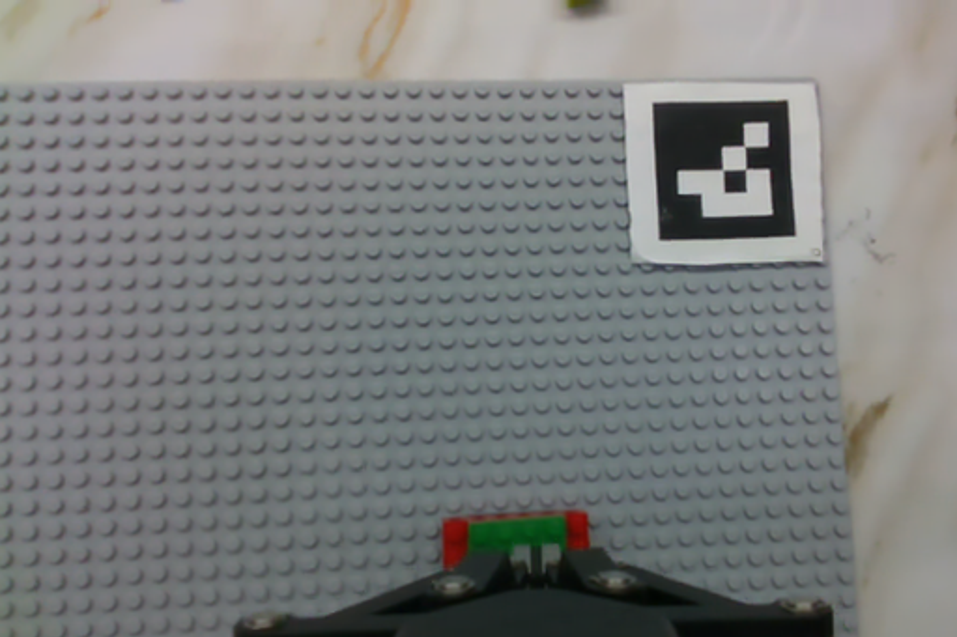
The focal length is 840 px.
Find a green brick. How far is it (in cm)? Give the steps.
Pixel: (496, 535)
Edges: (469, 538), (566, 531)
Size in the image = √((566 − 469)² + (538 − 531)²) = 97 px
True size ≈ 3.1 cm
Distance from the camera = focal length × true size ÷ size in the image = 840 × 3.1 ÷ 97 = 26.8 cm
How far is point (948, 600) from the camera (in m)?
0.303
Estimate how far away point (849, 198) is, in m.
0.312
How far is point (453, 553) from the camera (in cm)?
27.0
